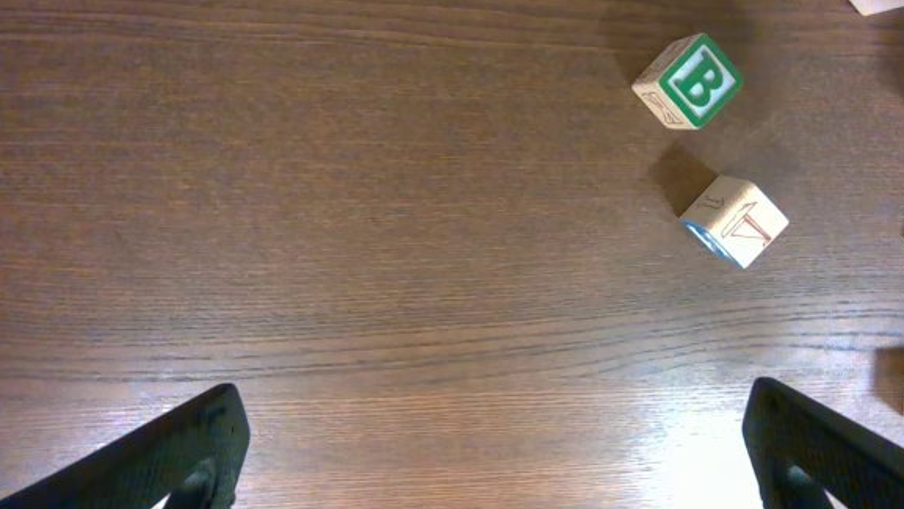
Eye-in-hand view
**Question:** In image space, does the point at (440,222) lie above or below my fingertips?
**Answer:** Above

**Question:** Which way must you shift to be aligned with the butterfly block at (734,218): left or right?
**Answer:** Right

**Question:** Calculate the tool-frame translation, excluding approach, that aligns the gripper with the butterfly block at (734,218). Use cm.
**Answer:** Right by 10.9 cm / down by 2.7 cm

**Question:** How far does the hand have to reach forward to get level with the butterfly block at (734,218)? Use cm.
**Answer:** 14.3 cm

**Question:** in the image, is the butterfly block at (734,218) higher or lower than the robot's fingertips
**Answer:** Higher

